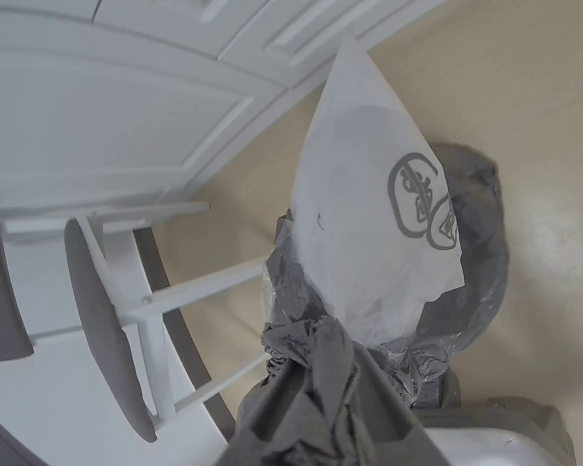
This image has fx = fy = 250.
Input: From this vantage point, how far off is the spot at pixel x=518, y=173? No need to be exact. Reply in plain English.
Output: 32 cm from the camera.
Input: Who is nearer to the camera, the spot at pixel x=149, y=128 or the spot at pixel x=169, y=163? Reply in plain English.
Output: The spot at pixel x=149, y=128 is closest.
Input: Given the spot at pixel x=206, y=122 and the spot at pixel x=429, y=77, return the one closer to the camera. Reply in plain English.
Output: The spot at pixel x=429, y=77 is closer to the camera.
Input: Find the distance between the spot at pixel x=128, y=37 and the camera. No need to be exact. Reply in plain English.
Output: Roughly 23 cm.
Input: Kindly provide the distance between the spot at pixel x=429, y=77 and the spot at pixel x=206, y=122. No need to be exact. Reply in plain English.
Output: 45 cm or so.
